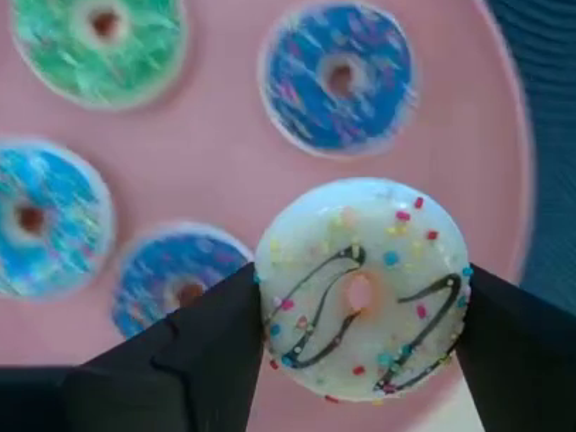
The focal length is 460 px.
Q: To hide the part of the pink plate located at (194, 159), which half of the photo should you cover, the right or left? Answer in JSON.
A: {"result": "left"}
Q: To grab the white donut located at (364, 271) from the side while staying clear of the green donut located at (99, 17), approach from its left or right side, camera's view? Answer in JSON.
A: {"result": "right"}
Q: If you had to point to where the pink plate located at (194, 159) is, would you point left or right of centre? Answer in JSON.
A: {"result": "left"}
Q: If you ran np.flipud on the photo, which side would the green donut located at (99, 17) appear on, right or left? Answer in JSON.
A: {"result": "left"}
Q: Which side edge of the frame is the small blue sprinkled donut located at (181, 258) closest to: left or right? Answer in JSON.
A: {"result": "left"}
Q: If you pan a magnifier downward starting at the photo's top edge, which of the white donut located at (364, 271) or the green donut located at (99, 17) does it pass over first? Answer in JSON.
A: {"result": "the green donut"}
